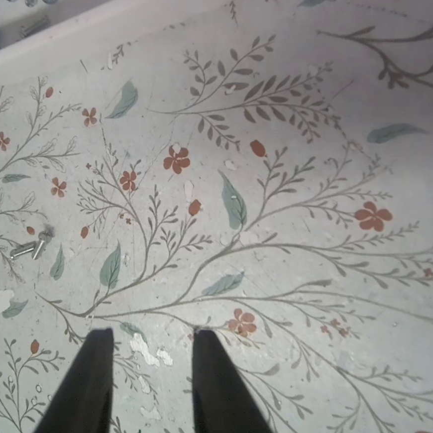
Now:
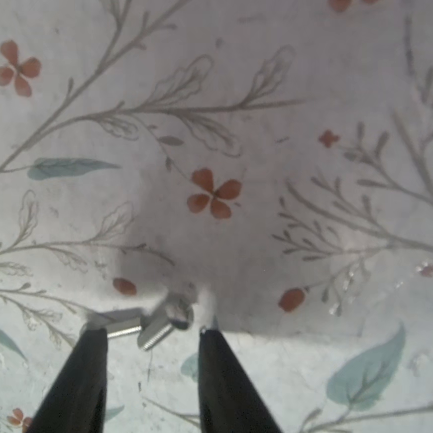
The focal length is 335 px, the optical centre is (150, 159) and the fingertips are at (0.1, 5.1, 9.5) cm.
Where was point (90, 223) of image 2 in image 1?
[20, 201]
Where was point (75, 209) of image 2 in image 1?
[16, 195]
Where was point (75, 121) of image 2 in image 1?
[18, 160]
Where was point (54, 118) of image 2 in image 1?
[12, 158]
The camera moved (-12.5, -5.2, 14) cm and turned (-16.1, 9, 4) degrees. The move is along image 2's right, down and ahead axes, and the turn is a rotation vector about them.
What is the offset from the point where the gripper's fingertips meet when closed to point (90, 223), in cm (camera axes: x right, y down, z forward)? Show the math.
In image 1: (20, 201)
Lens distortion: small
Without the rotation = (20, 201) rotated by (16.1, -9, -4) degrees = (-45, 117)
Disparity in x = -45 - 90 = -135 px
Pixels from centre = -45 - 150 = -195 px
Depth = (focal length × move right - pixels from centre × move ahead) / disparity = (335 × (-12.5) - (-195) × 14) / (-135) = (-4187.5 - (-2730)) / (-135) = -1457.5 / (-135) = 10.8 cm
Right of the camera ≈ -1.9 cm
Down from the camera ≈ 1.9 cm
From the fingertips = (right, down, depth) - fingertips = (-1.9, 1.9, 10.8) - (0.1, 5.1, 9.5) = (-2.0, -3.2, 1.3) cm
Would the fingertips close on that exact spot? no
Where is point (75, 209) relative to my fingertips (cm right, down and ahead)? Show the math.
In image 1: (16, 195)
Lens distortion: small
Without the rotation = (16, 195) rotated by (16.1, -9, -4) degrees = (-51, 111)
Disparity in x = -51 - 75 = -126 px
Pixels from centre = -51 - 150 = -201 px
Depth = (focal length × move right - pixels from centre × move ahead) / disparity = (335 × (-12.5) - (-201) × 14) / (-126) = (-4187.5 - (-2814)) / (-126) = -1373.5 / (-126) = 10.9 cm
Right of the camera = (x - centre x) × depth / focal length = (75 - 150) × 10.9 / 335 = -2.4 cm
Down from the camera = (y - centre y) × depth / focal length = (209 - 159) × 10.9 / 335 = 1.6 cm
From the fingertips = (right, down, depth) - fingertips = (-2.4, 1.6, 10.9) - (0.1, 5.1, 9.5) = (-2.5, -3.5, 1.4) cm
Would the fingertips close on that exact spot? no
